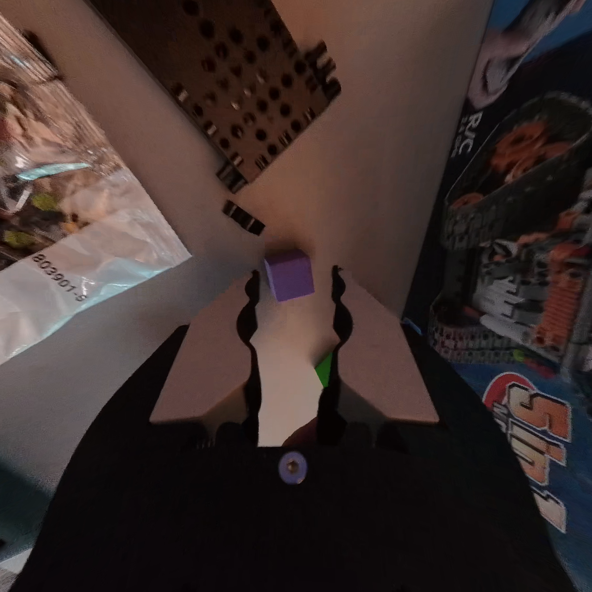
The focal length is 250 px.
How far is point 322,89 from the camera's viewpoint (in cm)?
12.1

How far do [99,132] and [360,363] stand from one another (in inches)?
6.00

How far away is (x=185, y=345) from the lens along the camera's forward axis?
8.3 cm

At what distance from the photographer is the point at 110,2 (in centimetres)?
9.2

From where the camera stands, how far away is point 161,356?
0.257ft

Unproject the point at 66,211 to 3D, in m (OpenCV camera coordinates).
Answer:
(-0.115, -0.042, 0.124)

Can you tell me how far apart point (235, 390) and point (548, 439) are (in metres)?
0.14

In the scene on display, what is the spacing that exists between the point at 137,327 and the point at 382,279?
0.589 feet

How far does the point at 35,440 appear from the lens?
0.17 m

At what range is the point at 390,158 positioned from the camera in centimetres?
16.4

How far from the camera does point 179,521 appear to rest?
42 mm

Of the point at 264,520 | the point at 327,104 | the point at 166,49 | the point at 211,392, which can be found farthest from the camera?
the point at 327,104

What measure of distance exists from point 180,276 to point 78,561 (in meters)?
0.14

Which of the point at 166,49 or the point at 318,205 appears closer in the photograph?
the point at 166,49

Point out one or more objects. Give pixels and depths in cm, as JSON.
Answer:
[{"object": "printed box", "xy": [512, 256], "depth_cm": 12.6}, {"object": "purple cube", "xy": [289, 278], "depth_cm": 15.0}, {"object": "bench", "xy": [368, 179], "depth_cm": 16.5}]

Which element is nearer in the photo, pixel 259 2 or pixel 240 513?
pixel 240 513

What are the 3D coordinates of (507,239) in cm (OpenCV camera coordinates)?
(10.9, -3.0, 12.9)

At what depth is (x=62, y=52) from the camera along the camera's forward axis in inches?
4.32
